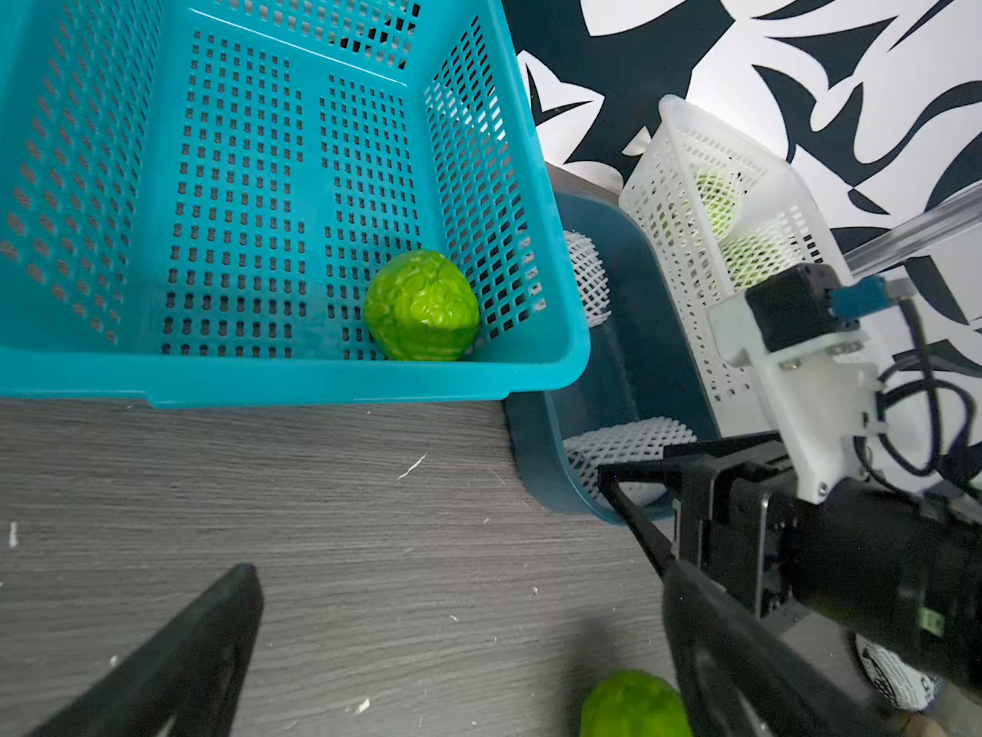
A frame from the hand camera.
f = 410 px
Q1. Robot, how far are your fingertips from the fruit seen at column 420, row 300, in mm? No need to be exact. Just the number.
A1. 164

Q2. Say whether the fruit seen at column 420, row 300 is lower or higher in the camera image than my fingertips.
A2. higher

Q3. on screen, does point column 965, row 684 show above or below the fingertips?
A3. below

